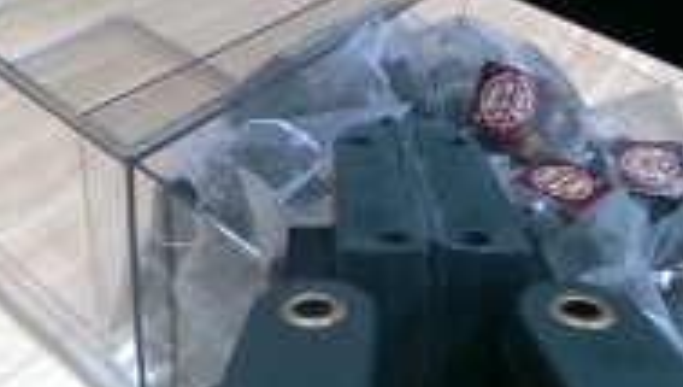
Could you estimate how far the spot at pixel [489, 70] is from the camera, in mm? 226 mm
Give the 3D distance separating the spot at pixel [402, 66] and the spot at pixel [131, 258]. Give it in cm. 9.7 cm
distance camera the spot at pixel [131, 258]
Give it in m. 0.194 m
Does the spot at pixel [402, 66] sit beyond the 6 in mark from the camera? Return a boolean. true
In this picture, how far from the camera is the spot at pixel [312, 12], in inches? 9.3 in
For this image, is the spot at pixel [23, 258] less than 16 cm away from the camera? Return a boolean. false
